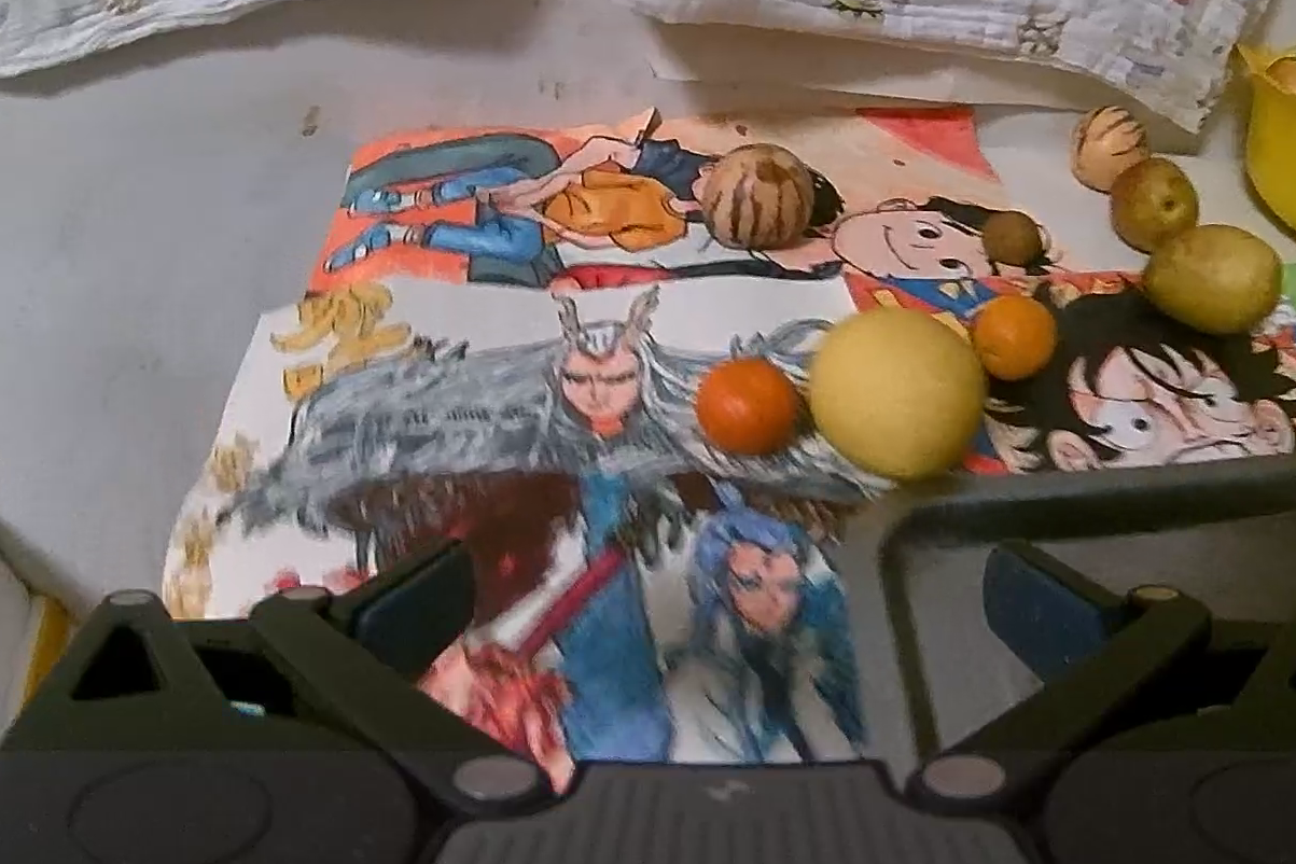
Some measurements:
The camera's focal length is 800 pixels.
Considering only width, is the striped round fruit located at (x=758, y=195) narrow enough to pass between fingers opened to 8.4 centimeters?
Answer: yes
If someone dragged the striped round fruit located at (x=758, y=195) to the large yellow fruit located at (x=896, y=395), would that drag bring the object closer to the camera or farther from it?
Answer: closer
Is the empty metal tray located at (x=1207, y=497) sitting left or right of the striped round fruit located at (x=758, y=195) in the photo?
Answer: right
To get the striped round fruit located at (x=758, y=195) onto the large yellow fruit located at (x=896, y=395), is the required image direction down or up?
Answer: down
